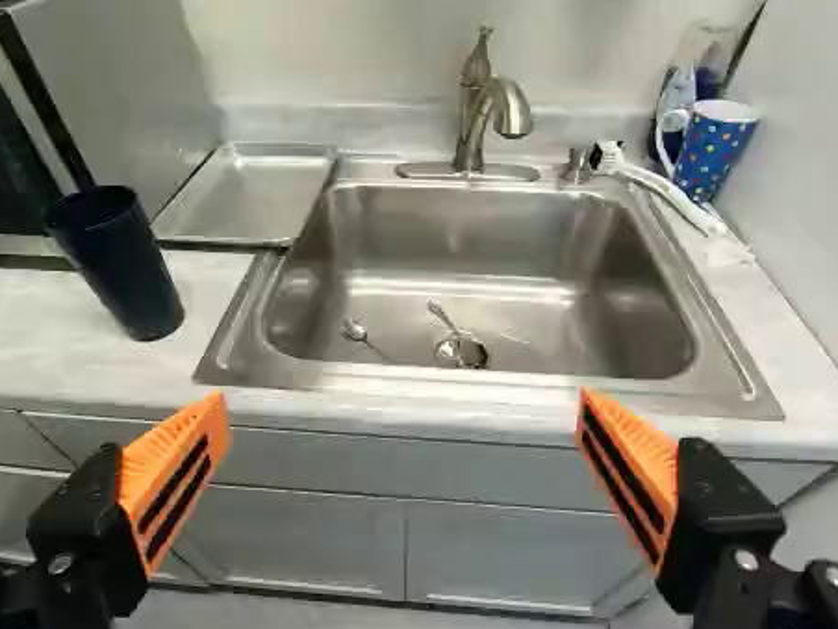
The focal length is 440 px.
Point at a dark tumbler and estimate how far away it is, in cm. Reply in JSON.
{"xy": [117, 264], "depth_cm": 41.9}
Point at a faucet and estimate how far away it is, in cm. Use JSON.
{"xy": [473, 119], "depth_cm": 65.9}
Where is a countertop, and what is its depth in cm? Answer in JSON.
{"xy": [21, 347], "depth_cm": 49.7}
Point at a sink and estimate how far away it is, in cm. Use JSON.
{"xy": [475, 264], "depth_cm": 81.2}
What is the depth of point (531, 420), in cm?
43.0
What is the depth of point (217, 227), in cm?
64.4
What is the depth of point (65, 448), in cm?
52.6
